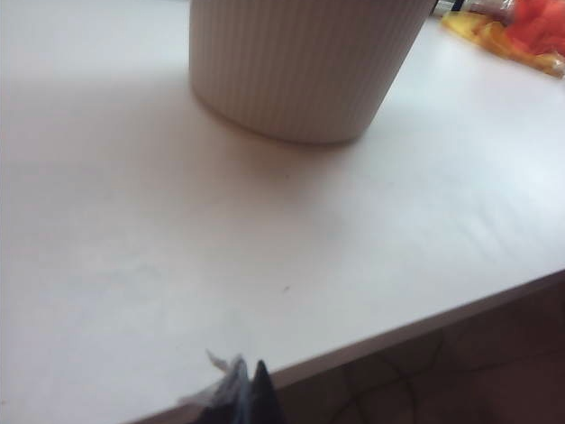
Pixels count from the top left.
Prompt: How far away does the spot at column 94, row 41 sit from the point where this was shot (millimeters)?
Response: 446 mm

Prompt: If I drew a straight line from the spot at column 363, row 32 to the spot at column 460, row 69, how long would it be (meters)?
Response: 0.437 m

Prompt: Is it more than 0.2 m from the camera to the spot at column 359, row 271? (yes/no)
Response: yes

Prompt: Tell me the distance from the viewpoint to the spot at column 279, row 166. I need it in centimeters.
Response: 34.8 cm

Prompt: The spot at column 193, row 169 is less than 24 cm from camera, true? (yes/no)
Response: no

